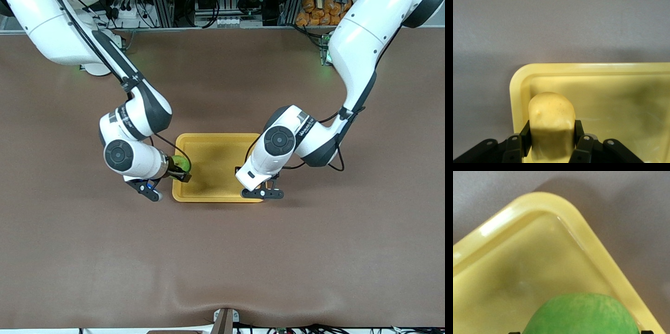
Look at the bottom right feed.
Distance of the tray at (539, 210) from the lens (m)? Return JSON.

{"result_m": 0.188}

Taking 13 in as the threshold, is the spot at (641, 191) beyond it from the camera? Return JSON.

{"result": false}

